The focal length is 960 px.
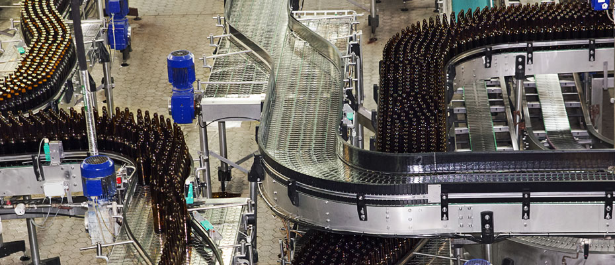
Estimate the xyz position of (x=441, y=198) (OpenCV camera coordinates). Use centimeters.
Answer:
(133, 65, 952)

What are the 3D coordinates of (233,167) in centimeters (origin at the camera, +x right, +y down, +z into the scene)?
(-114, 54, 1473)

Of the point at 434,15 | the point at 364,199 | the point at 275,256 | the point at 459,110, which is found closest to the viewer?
the point at 364,199

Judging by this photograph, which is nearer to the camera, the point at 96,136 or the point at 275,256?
the point at 96,136

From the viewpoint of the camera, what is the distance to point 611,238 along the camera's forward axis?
10.7m

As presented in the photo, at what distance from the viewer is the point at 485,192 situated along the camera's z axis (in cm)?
951

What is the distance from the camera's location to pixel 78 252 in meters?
12.6

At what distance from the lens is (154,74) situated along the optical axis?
17.2 metres

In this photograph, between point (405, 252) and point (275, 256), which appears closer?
point (405, 252)

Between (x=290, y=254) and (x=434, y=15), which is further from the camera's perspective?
(x=434, y=15)

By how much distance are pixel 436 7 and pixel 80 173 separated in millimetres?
10570

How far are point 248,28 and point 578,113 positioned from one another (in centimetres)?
558

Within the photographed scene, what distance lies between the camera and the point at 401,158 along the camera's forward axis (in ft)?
32.3

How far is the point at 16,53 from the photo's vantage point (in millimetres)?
14898

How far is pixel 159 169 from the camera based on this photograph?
955 cm

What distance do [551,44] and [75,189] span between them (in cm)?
698

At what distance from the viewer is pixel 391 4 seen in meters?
20.0

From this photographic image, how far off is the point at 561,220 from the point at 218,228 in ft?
11.3

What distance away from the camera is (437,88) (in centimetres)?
1174

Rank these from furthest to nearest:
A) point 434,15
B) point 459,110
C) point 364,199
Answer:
1. point 434,15
2. point 459,110
3. point 364,199

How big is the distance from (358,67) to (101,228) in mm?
5423

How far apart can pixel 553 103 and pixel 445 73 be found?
3.59 m

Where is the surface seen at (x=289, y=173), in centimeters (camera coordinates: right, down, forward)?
(-19, 43, 997)
